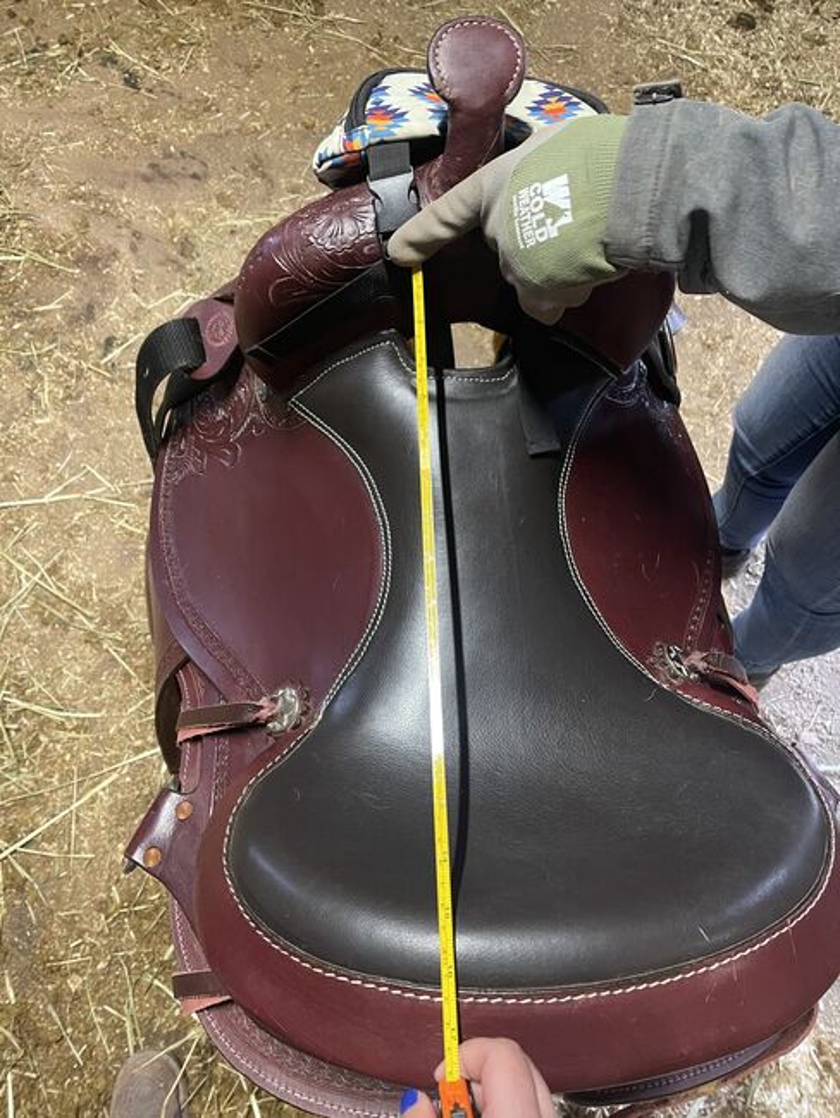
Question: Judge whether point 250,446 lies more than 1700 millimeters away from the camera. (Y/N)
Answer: N

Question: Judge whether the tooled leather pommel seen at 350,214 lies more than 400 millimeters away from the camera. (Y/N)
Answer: Y

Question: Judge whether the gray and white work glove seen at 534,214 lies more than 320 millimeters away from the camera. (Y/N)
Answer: Y

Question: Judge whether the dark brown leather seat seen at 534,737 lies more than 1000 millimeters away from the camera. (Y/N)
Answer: N

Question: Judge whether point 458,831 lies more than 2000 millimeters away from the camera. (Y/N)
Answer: N

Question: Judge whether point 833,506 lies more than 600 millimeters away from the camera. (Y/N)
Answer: Y

